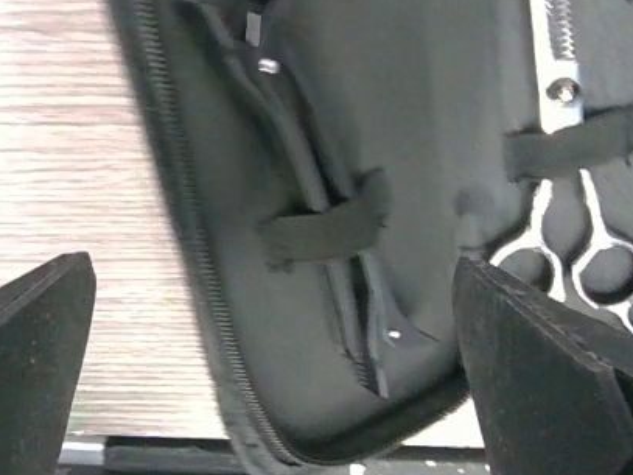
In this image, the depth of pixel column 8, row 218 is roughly 23 cm.
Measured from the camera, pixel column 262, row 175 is 22 cm away.
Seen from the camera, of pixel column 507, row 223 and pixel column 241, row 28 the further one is pixel column 507, row 223.
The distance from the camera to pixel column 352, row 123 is 21 cm.
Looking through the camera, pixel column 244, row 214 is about 22 cm away.
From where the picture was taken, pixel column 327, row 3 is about 20 cm away.
